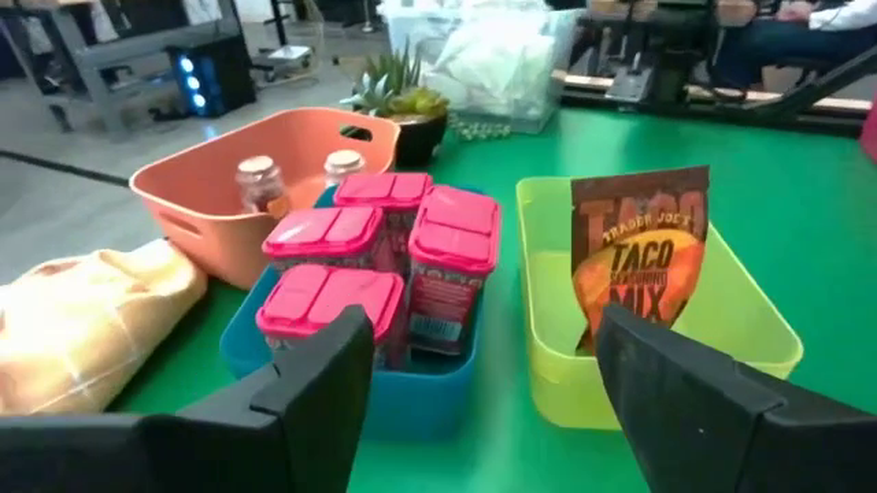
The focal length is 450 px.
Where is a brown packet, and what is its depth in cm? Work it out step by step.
Position in the image: (637, 260)
Edge pixels: (570, 261), (702, 261)
Size in the image = 702 - 570 = 132 px
True size ≈ 7.5 cm
Depth = focal length * true size / size in the image = 450 * 7.5 / 132 = 25.6 cm
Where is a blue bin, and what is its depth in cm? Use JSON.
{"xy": [439, 388], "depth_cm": 21.4}
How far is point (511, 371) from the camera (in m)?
0.286
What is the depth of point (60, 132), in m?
3.319
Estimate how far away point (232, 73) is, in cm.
352.6
